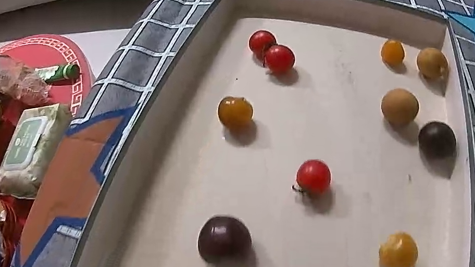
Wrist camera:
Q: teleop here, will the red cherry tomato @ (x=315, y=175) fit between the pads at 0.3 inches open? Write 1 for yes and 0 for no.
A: 0
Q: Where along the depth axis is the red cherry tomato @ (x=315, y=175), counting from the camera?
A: 180 millimeters
